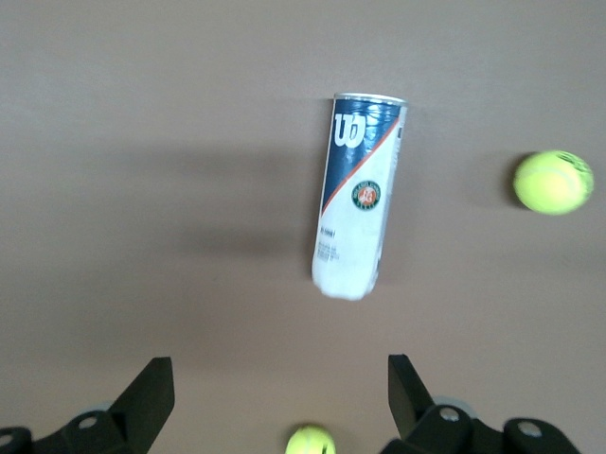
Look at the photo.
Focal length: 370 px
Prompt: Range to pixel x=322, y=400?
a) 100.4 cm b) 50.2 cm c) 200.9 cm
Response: b) 50.2 cm

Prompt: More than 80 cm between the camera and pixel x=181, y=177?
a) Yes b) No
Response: b) No

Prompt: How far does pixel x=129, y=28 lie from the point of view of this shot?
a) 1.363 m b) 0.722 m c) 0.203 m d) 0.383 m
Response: d) 0.383 m

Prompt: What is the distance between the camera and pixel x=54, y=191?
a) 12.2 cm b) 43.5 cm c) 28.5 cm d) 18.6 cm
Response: b) 43.5 cm

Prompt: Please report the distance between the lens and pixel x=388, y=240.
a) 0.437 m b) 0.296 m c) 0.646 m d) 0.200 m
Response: a) 0.437 m

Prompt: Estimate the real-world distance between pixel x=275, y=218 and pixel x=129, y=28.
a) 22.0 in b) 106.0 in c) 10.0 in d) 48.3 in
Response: c) 10.0 in

